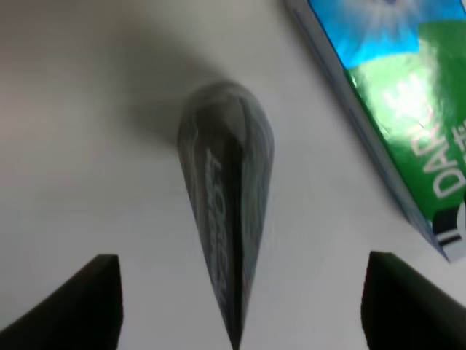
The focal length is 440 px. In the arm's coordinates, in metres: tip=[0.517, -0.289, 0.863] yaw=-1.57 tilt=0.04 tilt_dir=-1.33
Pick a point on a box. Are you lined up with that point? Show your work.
Box: at (392, 102)
Spot straight below the gripper: (244, 256)
Error right in the picture ≈ 0.074 m
Error up in the picture ≈ 0.029 m
Picture right, in the arm's axes = (cos(yaw), sin(yaw)) = (cos(-1.57), sin(-1.57)) = (0.001, -1.000)
Picture up, in the arm's axes = (-sin(yaw), cos(yaw)) = (1.000, 0.001)
Move = error right * picture right + error up * picture up = 0.074 * (0.001, -1.000) + 0.029 * (1.000, 0.001) = (0.029, -0.074) m
New position = tip + move = (0.517, -0.289) + (0.029, -0.074) = (0.546, -0.363) m
Distance to move = sqrt(0.029^2 + (-0.074)^2) = 0.079 m
Lined up (within 0.02 m)? 0.079 >= 0.02, so no
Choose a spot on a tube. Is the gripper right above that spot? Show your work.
Tube: at (229, 211)
Spot straight below the gripper: (244, 256)
Error right in the picture ≈ -0.004 m
Error up in the picture ≈ 0.016 m
Picture right, in the arm's axes = (cos(yaw), sin(yaw)) = (cos(-1.57), sin(-1.57)) = (0.001, -1.000)
Picture up, in the arm's axes = (-sin(yaw), cos(yaw)) = (1.000, 0.001)
Move = error right * picture right + error up * picture up = -0.004 * (0.001, -1.000) + 0.016 * (1.000, 0.001) = (0.016, 0.004) m
New position = tip + move = (0.517, -0.289) + (0.016, 0.004) = (0.533, -0.285) m
Distance to move = sqrt(0.016^2 + 0.004^2) = 0.016 m
Lined up (within 0.02 m)? 0.016 < 0.02, so yes
